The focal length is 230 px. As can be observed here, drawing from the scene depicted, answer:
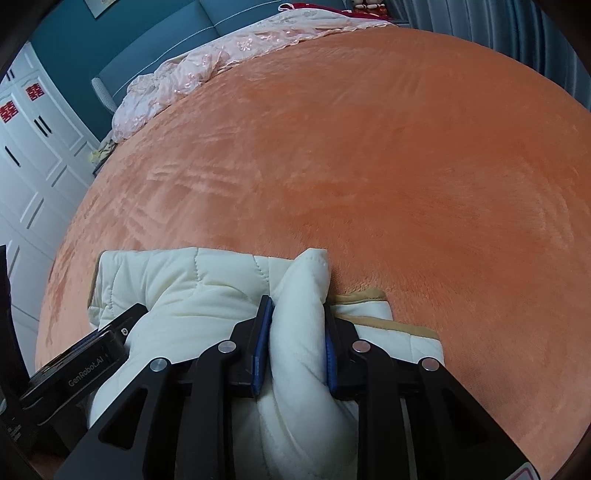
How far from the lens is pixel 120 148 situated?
84.9 cm

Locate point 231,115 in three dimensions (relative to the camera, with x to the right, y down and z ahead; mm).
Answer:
(-114, -236, 347)

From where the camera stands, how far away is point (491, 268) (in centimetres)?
9.5

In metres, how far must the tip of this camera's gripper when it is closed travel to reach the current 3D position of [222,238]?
0.090

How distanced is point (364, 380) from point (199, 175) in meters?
0.276

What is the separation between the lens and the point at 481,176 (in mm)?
125

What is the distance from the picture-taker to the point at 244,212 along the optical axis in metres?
0.187

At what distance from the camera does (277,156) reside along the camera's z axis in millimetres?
215

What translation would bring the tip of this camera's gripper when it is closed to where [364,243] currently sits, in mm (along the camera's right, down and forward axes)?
(40, -40, 5)

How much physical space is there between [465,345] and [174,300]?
0.535ft

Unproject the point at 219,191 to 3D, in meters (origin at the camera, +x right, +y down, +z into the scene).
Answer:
(-0.077, -0.058, 0.219)

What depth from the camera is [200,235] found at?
0.635 ft

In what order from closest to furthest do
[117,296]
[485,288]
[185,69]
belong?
[485,288] < [117,296] < [185,69]

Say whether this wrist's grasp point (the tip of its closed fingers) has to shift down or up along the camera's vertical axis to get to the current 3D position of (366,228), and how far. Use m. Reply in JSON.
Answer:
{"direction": "up", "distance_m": 0.050}

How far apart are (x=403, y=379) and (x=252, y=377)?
0.163ft

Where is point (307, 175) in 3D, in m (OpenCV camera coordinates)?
(0.010, -0.060, 0.183)

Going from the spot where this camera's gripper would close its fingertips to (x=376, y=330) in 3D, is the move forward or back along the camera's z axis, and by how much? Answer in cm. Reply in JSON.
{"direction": "back", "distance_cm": 3.3}

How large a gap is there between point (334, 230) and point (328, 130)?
13.0 centimetres

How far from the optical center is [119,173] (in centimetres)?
52.4

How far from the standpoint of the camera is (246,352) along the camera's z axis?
75 millimetres

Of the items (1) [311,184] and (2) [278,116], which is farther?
(2) [278,116]

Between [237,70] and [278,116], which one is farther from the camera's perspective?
[237,70]

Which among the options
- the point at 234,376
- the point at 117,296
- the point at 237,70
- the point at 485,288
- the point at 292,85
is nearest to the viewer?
the point at 234,376

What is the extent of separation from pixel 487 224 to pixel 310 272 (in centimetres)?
11.7

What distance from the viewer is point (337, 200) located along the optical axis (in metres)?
0.158

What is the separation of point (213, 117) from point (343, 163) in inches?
13.64
